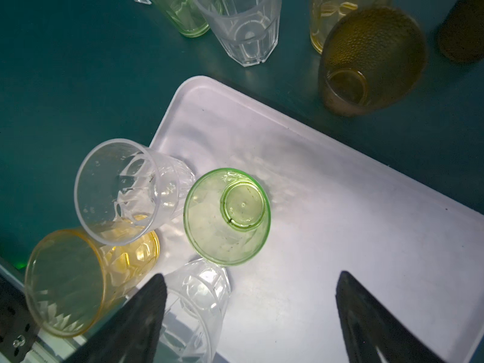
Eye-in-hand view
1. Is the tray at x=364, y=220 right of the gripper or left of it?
That's right.
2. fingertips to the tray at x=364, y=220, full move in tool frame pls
Move the gripper 12.5 centimetres right, 5.2 centimetres down and 11.2 centimetres forward.
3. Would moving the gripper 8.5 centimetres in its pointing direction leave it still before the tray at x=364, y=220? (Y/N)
Y
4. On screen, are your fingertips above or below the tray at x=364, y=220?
In the picture, the fingertips are below the tray at x=364, y=220.
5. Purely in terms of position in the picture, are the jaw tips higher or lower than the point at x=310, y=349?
In the picture, the jaw tips appear higher than the point at x=310, y=349.
